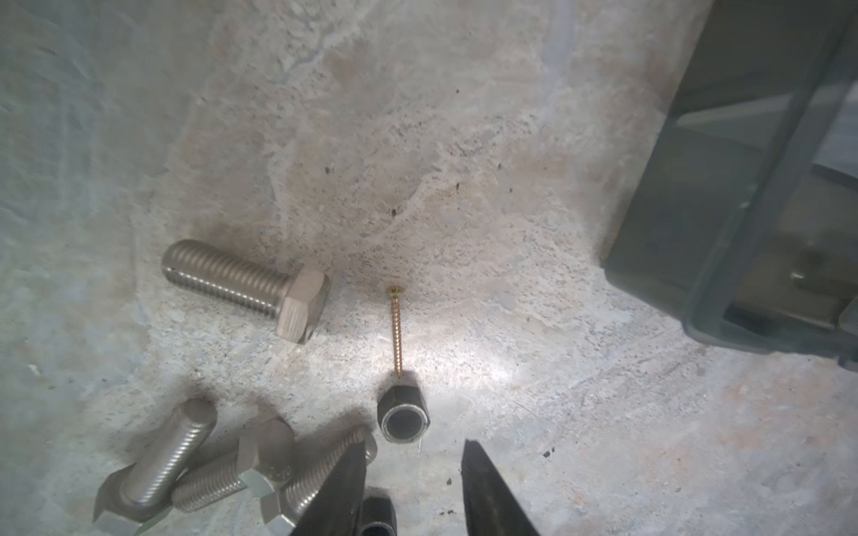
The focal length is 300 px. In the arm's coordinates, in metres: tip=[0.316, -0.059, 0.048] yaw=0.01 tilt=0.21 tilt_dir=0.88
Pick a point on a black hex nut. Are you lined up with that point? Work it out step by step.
Black hex nut: pixel (402, 420)
Where the gripper would land: (398, 377)
Error right in the image ~ 0.001 m
Error up in the image ~ -0.014 m
Image right, in the arm's axes = (cos(yaw), sin(yaw)) = (cos(0.01), sin(0.01)) = (1.000, 0.010)
Image up, in the arm's axes = (-sin(yaw), cos(yaw)) = (-0.010, 1.000)
Move = error right * image right + error up * image up = 0.001 * (1.000, 0.010) + (-0.014) * (-0.010, 1.000) = (0.001, -0.014) m
New position = tip + move = (0.316, -0.059) + (0.001, -0.014) = (0.317, -0.073) m
Length of the move = sqrt(0.001**2 + (-0.014)**2) = 0.014 m
Lined up (within 0.02 m)? 0.014 < 0.02, so yes
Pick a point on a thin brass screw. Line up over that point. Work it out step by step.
Thin brass screw: pixel (396, 329)
Where the gripper would land: (398, 377)
Error right in the image ~ -0.001 m
Error up in the image ~ 0.022 m
Image right, in the arm's axes = (cos(yaw), sin(yaw)) = (cos(0.01), sin(0.01)) = (1.000, 0.010)
Image up, in the arm's axes = (-sin(yaw), cos(yaw)) = (-0.010, 1.000)
Move = error right * image right + error up * image up = -0.001 * (1.000, 0.010) + 0.022 * (-0.010, 1.000) = (-0.001, 0.022) m
New position = tip + move = (0.316, -0.059) + (-0.001, 0.022) = (0.315, -0.037) m
Length of the move = sqrt((-0.001)**2 + 0.022**2) = 0.022 m
Lined up before the move (within 0.02 m)? 0.022 >= 0.02, so no
